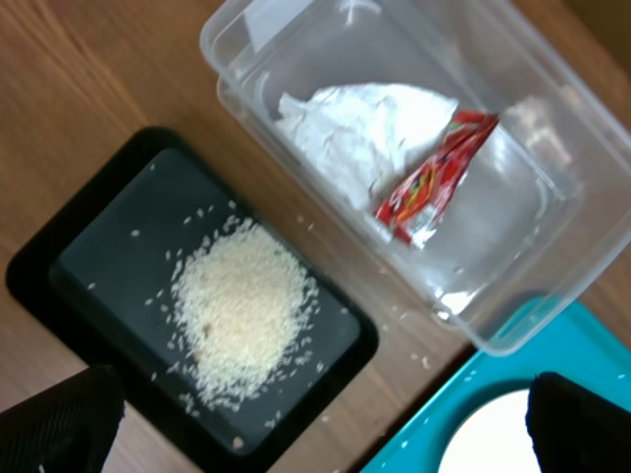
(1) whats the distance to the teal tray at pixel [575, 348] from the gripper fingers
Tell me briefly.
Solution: Approximately 15.7 inches.
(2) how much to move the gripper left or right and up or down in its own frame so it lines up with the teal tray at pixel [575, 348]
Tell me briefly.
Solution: You'd move 9.4 inches right and 8.0 inches down.
